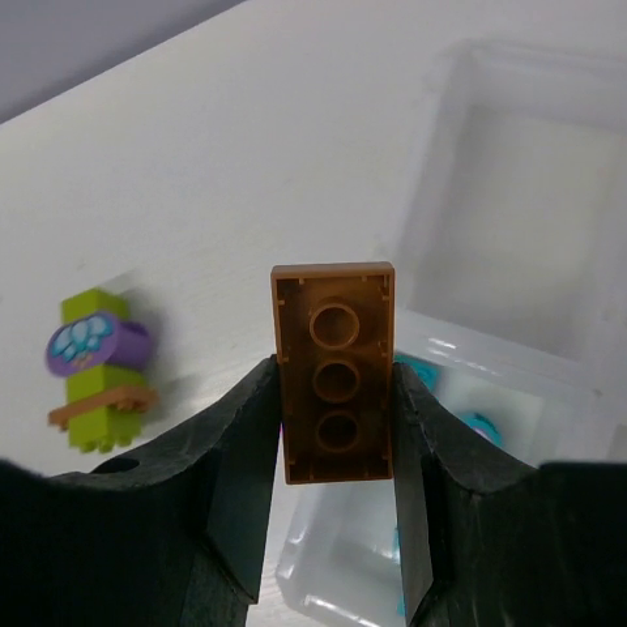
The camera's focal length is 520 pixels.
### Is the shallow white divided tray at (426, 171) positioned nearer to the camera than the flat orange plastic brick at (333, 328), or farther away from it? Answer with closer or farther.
Farther.

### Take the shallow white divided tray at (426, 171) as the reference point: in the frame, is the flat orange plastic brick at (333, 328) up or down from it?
Down.

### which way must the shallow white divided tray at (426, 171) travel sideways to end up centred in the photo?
Left.

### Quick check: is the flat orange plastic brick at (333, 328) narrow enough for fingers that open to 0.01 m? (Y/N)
N.

